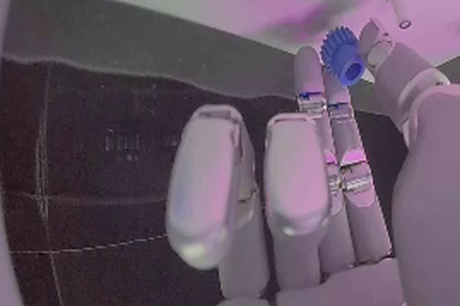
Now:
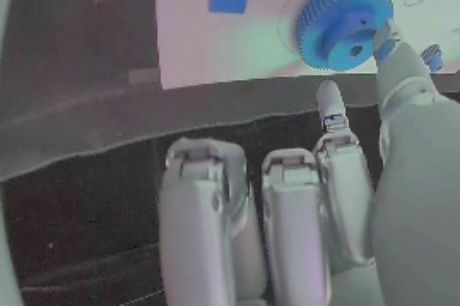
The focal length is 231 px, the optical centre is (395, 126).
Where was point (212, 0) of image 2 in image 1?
moved
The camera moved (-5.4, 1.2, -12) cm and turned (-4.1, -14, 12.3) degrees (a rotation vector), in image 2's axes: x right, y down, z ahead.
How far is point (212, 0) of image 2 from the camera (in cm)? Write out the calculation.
In image 1: it moved, so can't triangulate
Depth by eye ≈ 5.1 cm
